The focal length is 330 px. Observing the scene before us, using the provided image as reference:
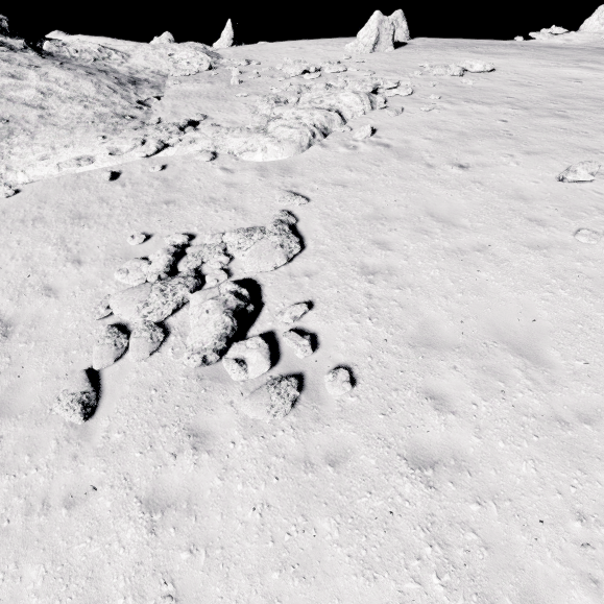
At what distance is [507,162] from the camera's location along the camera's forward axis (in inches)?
440

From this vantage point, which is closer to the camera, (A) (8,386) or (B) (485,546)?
(B) (485,546)

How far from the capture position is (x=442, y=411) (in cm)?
572

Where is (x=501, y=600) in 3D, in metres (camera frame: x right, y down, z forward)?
(2.51, 3.77, 4.11)

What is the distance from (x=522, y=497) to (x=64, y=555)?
6728 millimetres

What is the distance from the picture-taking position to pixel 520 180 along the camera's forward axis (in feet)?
33.9

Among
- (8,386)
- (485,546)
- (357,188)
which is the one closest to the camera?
(485,546)

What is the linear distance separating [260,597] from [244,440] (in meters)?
2.08

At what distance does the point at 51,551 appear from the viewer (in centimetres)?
470

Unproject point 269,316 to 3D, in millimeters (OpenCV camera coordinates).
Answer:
(-720, 336, 7340)

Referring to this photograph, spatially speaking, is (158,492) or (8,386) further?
(8,386)

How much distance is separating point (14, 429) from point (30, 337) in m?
2.21

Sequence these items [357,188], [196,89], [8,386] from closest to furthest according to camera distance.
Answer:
[8,386] → [357,188] → [196,89]

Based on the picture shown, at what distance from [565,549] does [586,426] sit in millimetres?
1969

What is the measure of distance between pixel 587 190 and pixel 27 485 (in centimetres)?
1473

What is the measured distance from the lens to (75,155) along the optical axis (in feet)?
42.8

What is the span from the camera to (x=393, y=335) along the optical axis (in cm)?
682

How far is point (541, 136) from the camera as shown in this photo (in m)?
12.4

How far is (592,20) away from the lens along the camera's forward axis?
43121 mm

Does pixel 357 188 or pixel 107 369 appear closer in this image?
pixel 107 369

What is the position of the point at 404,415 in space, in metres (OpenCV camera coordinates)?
(1.76, 1.97, 5.72)

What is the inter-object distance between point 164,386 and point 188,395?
0.56 metres

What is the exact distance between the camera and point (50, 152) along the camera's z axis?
13.0 m
